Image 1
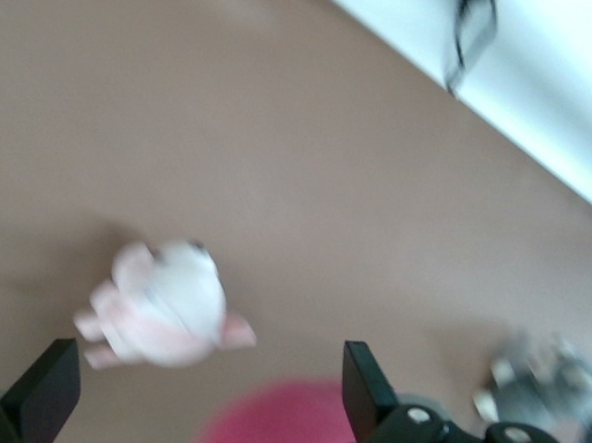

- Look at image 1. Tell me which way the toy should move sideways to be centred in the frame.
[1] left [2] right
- 2
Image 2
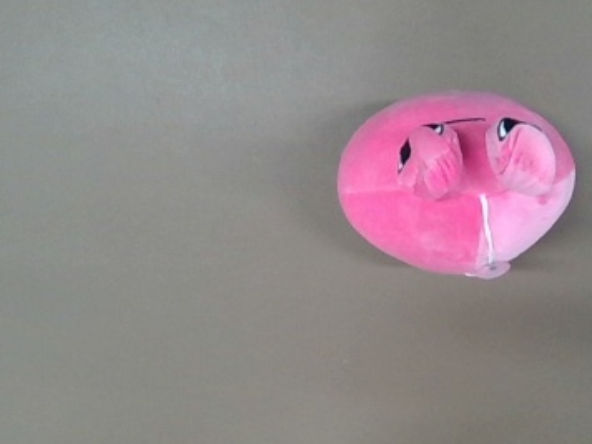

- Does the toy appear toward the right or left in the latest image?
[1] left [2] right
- 2
